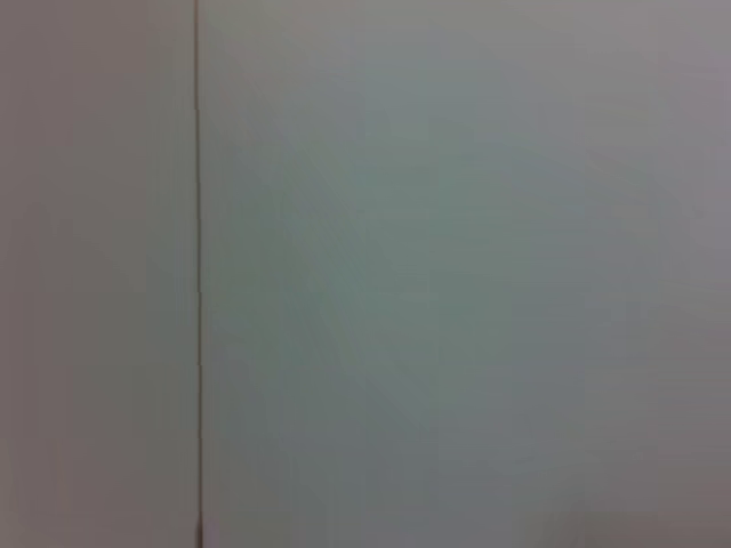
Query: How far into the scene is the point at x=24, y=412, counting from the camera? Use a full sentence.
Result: From where the picture was taken, the point at x=24, y=412 is about 19.8 inches away.
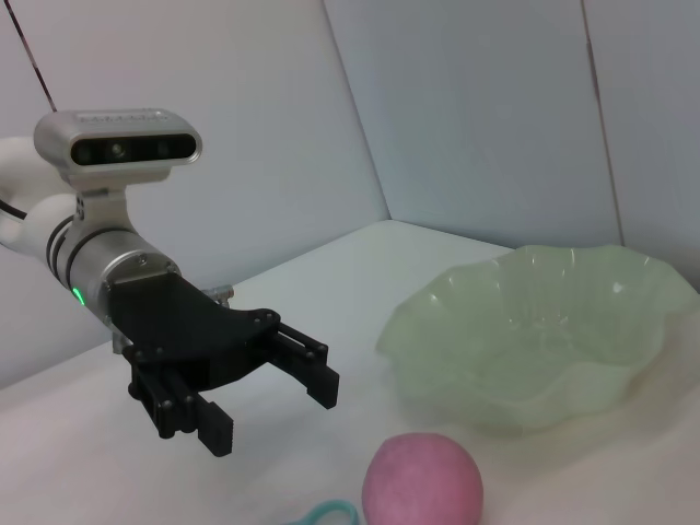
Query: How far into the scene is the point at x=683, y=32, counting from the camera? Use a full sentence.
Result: From where the picture was taken, the point at x=683, y=32 is about 19.4 inches away.
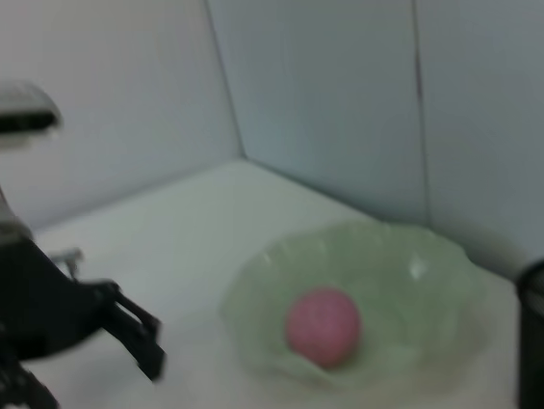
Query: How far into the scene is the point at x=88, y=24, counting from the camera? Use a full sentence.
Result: From where the picture was taken, the point at x=88, y=24 is about 32.2 inches away.
